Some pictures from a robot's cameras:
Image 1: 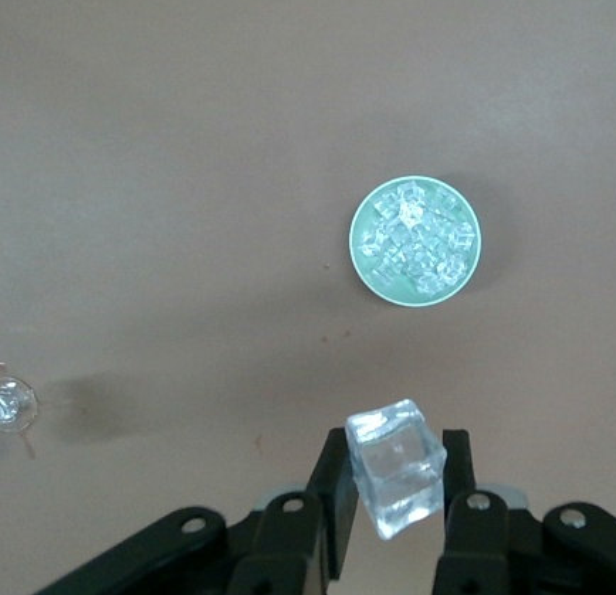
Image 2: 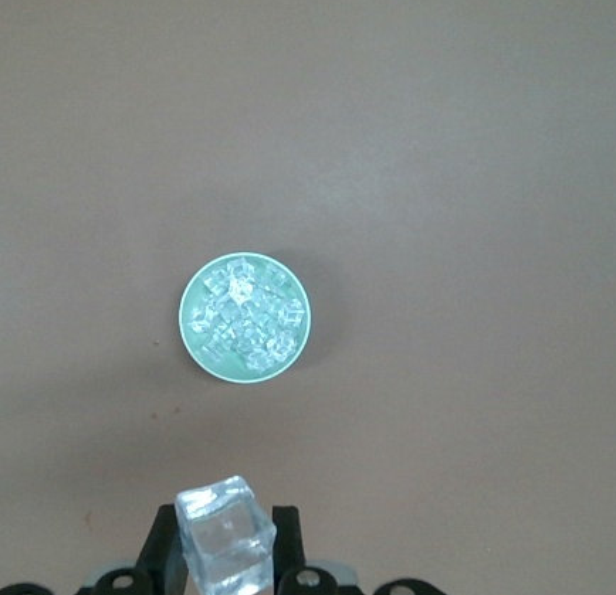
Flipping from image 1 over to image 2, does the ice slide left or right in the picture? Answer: Left
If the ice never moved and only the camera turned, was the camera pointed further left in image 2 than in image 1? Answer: No
